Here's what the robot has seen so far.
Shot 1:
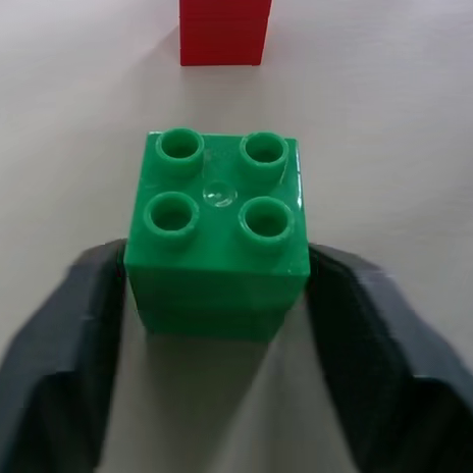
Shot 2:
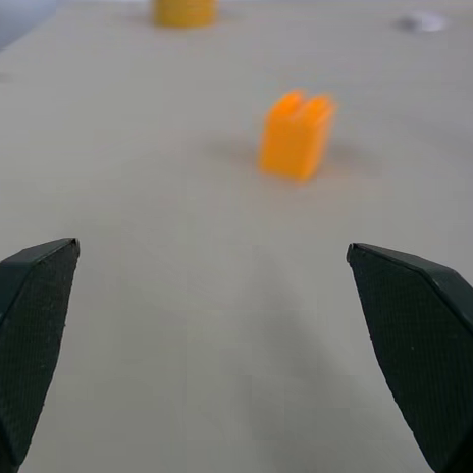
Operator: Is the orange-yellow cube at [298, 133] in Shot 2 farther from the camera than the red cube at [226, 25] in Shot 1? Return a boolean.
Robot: true
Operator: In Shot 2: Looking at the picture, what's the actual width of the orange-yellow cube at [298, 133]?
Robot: 0.039 meters
